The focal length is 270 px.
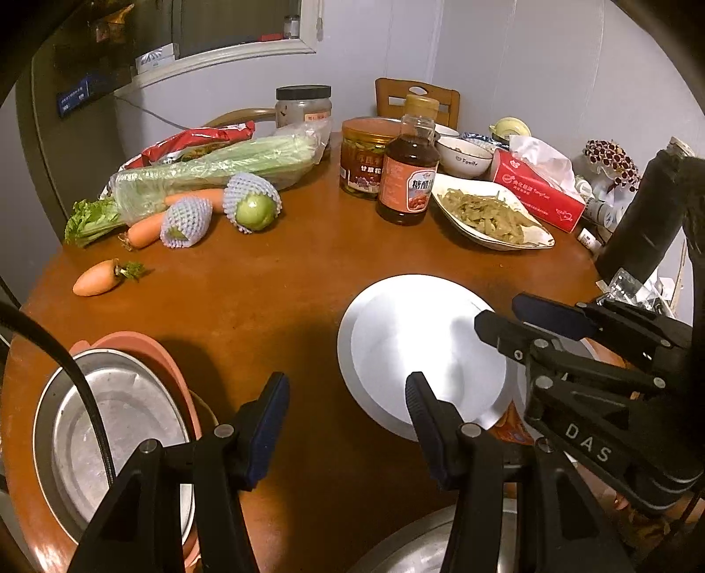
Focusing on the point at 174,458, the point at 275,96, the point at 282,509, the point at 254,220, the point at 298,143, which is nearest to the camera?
the point at 174,458

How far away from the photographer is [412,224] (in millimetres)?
306

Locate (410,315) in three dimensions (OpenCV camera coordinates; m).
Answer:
(0.040, 0.005, 0.176)

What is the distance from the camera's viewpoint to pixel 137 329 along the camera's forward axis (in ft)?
0.633

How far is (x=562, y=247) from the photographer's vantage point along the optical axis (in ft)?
1.086

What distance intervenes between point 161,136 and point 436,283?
53.26 inches

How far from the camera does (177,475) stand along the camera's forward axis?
0.060m

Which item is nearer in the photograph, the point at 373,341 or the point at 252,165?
the point at 373,341

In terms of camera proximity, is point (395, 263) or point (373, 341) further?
point (395, 263)

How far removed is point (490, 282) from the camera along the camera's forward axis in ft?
0.852

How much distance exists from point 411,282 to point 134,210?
34.7 centimetres

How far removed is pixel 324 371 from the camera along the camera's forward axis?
0.190m

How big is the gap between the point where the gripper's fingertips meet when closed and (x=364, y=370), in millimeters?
14

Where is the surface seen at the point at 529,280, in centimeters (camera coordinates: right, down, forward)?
(21.4, -3.3, 27.0)

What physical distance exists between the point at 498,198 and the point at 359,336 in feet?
1.148

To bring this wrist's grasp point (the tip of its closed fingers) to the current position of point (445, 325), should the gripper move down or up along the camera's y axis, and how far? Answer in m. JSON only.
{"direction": "up", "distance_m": 0.023}

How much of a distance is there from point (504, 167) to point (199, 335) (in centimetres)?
46.6

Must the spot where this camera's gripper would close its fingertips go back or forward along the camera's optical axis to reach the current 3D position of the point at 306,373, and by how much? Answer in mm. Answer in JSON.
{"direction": "forward", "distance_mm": 57}

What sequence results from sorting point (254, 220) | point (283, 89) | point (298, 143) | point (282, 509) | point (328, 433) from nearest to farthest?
point (282, 509), point (328, 433), point (254, 220), point (298, 143), point (283, 89)

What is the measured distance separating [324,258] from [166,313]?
162 millimetres

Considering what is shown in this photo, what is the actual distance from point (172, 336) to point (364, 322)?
0.535 ft

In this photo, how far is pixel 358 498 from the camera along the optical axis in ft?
0.445

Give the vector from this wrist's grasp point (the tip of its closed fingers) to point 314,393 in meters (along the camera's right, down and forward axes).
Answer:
(-0.024, 0.024, 0.048)

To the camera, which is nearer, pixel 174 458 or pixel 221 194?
pixel 174 458

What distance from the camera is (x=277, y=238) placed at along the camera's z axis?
0.277 m

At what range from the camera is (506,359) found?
5.54 inches

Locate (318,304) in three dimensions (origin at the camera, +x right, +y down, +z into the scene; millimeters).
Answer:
(-26, -3, 226)
